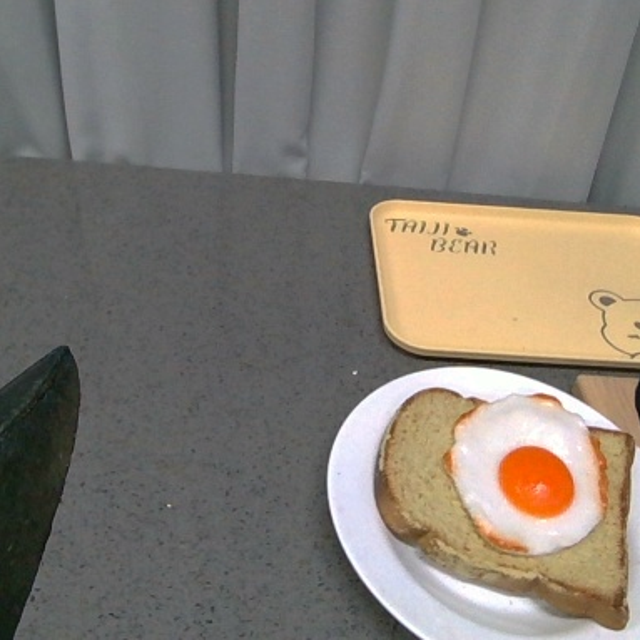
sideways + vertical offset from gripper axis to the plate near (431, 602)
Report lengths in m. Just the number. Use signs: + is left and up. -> [-0.060, -0.253]
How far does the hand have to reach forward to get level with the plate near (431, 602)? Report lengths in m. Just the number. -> 0.120
